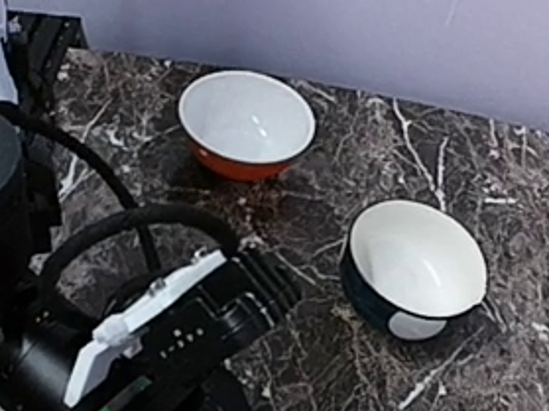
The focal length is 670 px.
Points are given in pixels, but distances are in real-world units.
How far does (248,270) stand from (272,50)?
584mm

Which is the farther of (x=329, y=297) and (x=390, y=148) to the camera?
(x=390, y=148)

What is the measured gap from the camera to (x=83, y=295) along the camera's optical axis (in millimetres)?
482

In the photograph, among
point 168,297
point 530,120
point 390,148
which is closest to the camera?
point 168,297

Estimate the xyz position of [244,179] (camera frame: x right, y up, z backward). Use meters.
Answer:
(-0.025, 0.021, -0.565)

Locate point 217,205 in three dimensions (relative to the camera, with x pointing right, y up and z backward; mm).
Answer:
(-48, 0, -566)

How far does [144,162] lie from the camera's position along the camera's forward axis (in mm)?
582

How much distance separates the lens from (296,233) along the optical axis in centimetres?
56.1

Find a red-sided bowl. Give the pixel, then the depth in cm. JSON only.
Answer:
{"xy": [246, 122], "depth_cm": 59.9}

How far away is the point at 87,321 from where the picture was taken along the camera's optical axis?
0.264 m

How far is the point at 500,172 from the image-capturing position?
0.670 metres

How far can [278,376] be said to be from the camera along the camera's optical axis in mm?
471

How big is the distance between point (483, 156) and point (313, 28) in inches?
9.03

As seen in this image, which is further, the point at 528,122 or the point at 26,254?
the point at 528,122

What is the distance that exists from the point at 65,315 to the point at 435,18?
22.90 inches

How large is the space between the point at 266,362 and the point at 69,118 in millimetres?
293

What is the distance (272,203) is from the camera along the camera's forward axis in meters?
0.579

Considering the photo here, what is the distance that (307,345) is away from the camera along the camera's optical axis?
19.40 inches
